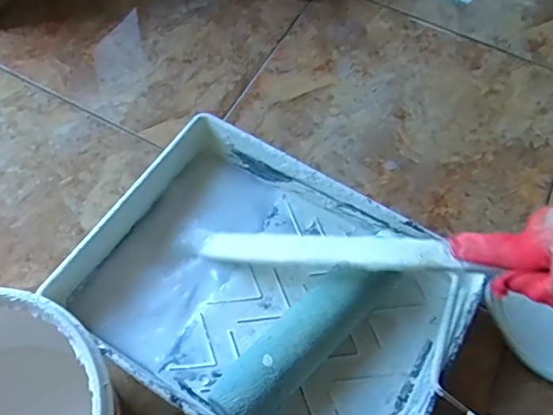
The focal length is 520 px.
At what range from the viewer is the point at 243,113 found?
69.8 cm

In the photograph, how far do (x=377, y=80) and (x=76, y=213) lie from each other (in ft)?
1.469

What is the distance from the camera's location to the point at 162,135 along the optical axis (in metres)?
0.663

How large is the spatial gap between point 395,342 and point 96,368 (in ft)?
1.017

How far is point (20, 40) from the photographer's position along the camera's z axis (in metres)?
0.713

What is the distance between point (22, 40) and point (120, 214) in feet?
1.196

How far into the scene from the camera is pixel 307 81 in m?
0.741

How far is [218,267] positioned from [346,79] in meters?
0.351

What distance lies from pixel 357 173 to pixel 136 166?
0.275 m

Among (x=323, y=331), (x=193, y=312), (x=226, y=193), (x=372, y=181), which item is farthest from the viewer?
(x=372, y=181)

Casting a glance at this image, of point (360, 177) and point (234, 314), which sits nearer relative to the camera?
point (234, 314)

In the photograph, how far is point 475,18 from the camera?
85.1cm

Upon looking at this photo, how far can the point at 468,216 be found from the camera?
65.6cm

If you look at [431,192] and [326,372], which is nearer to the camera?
[326,372]

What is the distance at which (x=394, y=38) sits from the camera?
806 mm

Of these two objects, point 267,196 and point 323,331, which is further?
point 267,196

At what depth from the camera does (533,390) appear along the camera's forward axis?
557 mm

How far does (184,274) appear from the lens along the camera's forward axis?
0.544m

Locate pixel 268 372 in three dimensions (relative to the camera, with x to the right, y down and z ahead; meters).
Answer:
(-0.007, 0.139, 0.438)

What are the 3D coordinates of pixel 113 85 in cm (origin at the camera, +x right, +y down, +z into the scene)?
(-21.8, -16.3, 68.7)

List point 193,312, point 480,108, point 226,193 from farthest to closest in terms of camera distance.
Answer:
point 480,108
point 226,193
point 193,312

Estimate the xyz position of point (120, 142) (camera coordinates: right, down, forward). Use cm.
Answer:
(-19.7, -8.2, 64.5)

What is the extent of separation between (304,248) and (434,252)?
0.113m
